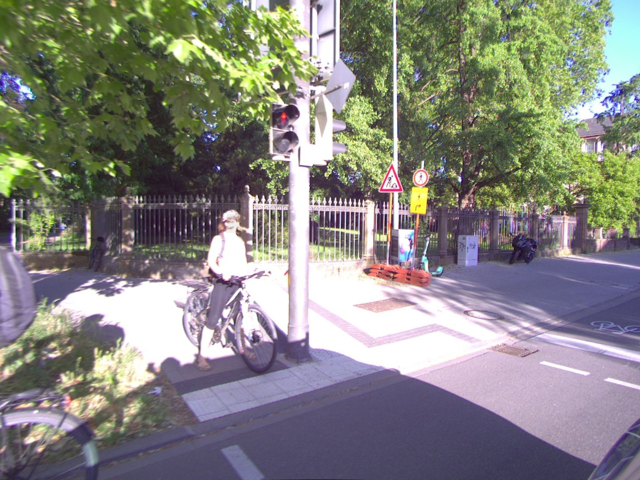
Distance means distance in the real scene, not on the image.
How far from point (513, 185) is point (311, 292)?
56.4 ft

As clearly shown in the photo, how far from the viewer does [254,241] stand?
96.0 feet

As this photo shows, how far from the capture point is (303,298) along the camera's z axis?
800 cm

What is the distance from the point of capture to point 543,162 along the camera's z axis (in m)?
16.9

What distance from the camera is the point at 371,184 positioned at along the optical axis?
13.7 meters

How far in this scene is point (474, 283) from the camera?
10.3m

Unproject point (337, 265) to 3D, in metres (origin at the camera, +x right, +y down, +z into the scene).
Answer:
(0.47, 0.67, 10.67)

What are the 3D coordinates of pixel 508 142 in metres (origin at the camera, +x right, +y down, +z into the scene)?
(6.89, -3.45, 14.51)

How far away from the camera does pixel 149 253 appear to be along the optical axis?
34.7ft

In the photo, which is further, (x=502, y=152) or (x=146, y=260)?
(x=502, y=152)

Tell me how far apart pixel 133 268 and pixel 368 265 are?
6461 millimetres

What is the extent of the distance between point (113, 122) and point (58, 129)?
114cm

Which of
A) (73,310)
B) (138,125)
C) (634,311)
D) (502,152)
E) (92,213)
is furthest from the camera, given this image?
(502,152)

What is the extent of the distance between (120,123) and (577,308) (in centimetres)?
881

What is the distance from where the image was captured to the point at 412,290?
9013mm

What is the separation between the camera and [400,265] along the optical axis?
10536 millimetres

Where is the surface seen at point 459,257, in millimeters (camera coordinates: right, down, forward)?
(4890, 577, 13916)

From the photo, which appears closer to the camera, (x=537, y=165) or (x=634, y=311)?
(x=634, y=311)

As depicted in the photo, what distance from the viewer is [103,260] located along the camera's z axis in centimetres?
1218

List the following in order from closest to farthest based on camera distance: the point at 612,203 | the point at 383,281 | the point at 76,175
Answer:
the point at 383,281, the point at 76,175, the point at 612,203

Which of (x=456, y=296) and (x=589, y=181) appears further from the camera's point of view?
(x=589, y=181)

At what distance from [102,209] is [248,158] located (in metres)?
12.6

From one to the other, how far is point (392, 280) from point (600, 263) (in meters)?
11.4
